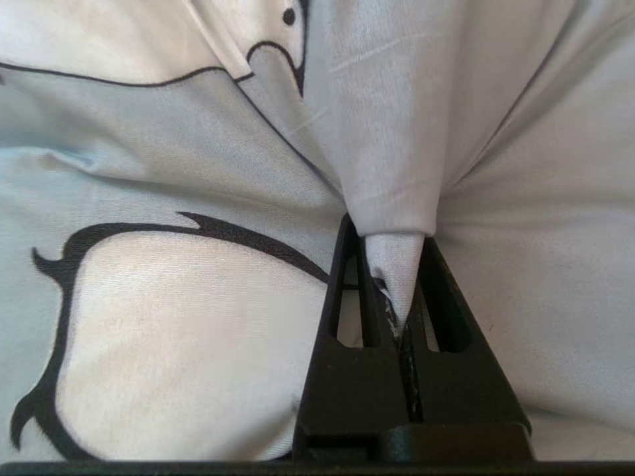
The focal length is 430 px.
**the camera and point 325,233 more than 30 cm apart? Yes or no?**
no

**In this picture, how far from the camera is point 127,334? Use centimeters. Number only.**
14.5

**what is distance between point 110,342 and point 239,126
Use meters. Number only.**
0.086

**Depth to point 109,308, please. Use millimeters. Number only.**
149

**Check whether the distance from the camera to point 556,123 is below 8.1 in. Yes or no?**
yes

